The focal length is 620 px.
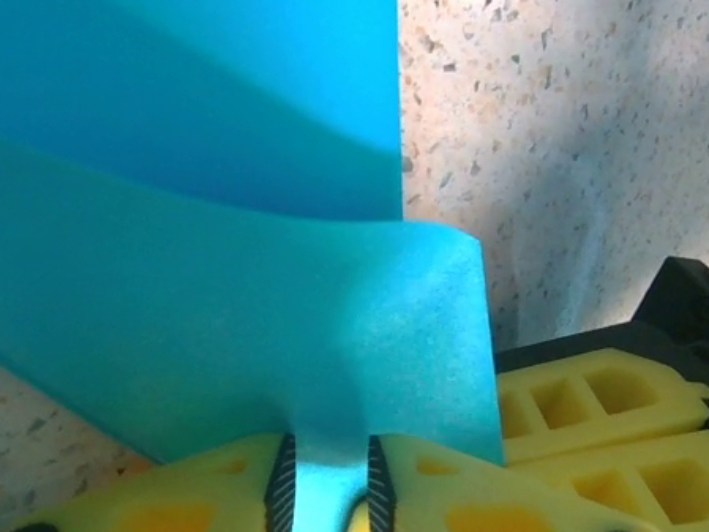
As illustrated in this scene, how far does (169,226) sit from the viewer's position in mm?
69

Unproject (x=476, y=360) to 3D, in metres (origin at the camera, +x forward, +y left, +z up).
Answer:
(0.093, -0.018, -0.014)

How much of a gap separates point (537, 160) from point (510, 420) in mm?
55

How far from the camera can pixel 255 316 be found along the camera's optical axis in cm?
7.6

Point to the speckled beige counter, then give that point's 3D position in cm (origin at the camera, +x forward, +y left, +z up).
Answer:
[575, 93], at (13.6, -4.9, 3.8)

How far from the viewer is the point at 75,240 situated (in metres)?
0.063

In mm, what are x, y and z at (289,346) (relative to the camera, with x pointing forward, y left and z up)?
(80, 8, -10)

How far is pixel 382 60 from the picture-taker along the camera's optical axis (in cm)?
8.8

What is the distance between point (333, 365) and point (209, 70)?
4.1 cm

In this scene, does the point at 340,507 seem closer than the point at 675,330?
Yes

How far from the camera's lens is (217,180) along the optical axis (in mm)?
75

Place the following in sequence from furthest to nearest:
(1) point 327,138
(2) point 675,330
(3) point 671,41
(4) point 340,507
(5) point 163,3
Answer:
1. (3) point 671,41
2. (2) point 675,330
3. (4) point 340,507
4. (1) point 327,138
5. (5) point 163,3

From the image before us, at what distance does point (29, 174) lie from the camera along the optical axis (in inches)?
2.29

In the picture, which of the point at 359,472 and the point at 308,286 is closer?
the point at 308,286

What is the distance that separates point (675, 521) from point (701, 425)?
1.8 centimetres

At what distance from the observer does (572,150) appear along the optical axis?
0.144 m

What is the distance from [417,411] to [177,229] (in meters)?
0.046

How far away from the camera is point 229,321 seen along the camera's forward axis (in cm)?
7.5
